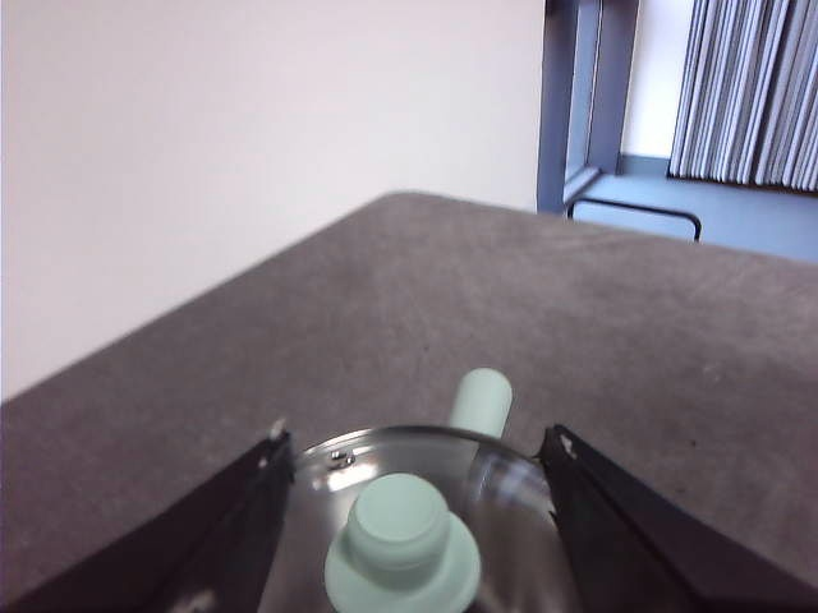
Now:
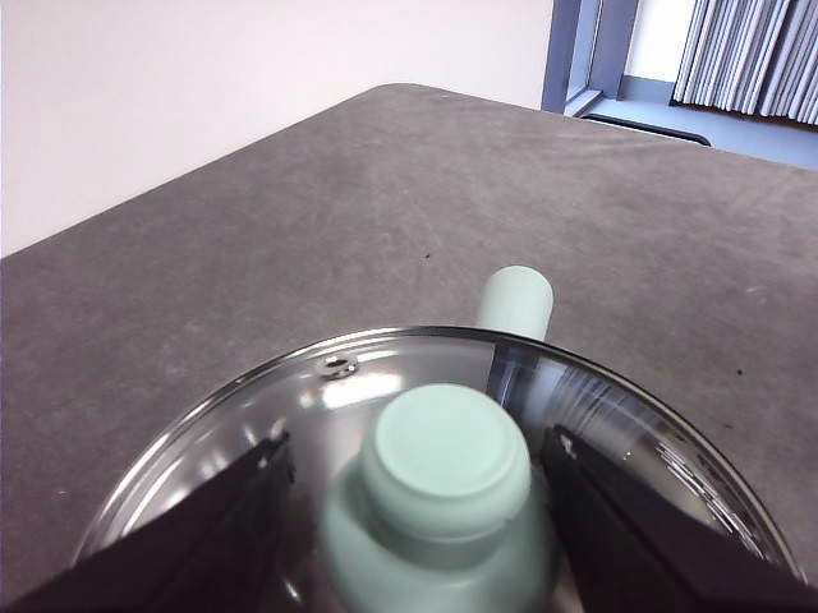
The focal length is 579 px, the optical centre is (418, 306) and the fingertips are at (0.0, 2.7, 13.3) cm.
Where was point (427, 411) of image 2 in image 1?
[387, 491]
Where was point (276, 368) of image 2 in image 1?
[297, 461]
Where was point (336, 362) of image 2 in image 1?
[339, 456]
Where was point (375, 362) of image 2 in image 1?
[366, 454]
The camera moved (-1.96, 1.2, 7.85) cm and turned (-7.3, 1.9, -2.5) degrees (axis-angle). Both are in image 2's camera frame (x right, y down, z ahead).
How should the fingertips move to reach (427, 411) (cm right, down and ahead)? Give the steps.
In image 1: (387, 491)
Lens distortion: small
With the camera's turn undone = (387, 491) rotated by (7.3, -1.9, 2.5) degrees = (363, 411)
Disparity in x = 363 − 427 = -64 px
Pixels from centre = 363 − 418 = -55 px
Depth = (focal length × move right − pixels from centre × move ahead) / disparity = (579 × (-1.96) − (-55) × 7.85) / (-64) = (-1134.84 − (-431.75)) / (-64) = -703.09 / (-64) = 11.0 cm
Right of the camera = (x − centre x) × depth / focal length = (427 − 418) × 11.0 / 579 = 0.2 cm
Down from the camera = (y − centre y) × depth / focal length = (411 − 306) × 11.0 / 579 = 2.0 cm
From the fingertips = (right, down, depth) − fingertips = (0.2, 2.0, 11.0) − (0.0, 2.7, 13.3) = (0.2, -0.7, -2.3) cm
Between the fingers? maybe
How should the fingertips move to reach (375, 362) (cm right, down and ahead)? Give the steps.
In image 1: (366, 454)
Lens distortion: small
With the camera's turn undone = (366, 454) rotated by (7.3, -1.9, 2.5) degrees = (343, 375)
Disparity in x = 343 − 375 = -32 px
Pixels from centre = 343 − 418 = -75 px
Depth = (focal length × move right − pixels from centre × move ahead) / disparity = (579 × (-1.96) − (-75) × 7.85) / (-32) = (-1134.84 − (-588.75)) / (-32) = -546.09 / (-32) = 17.1 cm
Right of the camera = (x − centre x) × depth / focal length = (375 − 418) × 17.1 / 579 = -1.3 cm
Down from the camera = (y − centre y) × depth / focal length = (362 − 306) × 17.1 / 579 = 1.7 cm
From the fingertips = (right, down, depth) − fingertips = (-1.3, 1.7, 17.1) − (0.0, 2.7, 13.3) = (-1.3, -1.0, 3.8) cm
Between the fingers? no
